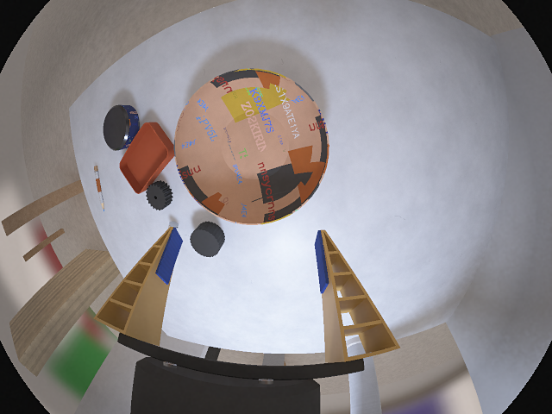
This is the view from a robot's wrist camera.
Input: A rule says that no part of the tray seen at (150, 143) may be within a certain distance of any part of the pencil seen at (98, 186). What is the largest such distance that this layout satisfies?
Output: 12.0 centimeters
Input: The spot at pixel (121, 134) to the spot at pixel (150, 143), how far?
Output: 6.1 centimeters
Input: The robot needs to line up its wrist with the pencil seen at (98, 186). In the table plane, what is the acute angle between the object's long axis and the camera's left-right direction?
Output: 84°
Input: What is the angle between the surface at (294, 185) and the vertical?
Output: 45°
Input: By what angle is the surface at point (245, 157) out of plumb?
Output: 90°
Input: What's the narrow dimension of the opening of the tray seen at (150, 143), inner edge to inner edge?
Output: 7.4 centimeters
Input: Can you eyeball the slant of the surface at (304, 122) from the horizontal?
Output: 45°
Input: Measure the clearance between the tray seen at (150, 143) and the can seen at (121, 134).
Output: 0.6 centimeters
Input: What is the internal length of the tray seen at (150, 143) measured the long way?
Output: 11.7 centimeters
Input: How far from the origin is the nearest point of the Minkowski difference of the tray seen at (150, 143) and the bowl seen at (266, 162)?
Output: 4.5 centimeters
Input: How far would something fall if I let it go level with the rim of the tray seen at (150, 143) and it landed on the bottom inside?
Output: 2.1 centimeters
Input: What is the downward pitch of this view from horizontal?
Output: 67°
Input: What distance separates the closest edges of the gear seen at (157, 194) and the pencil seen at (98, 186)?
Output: 18.9 centimeters
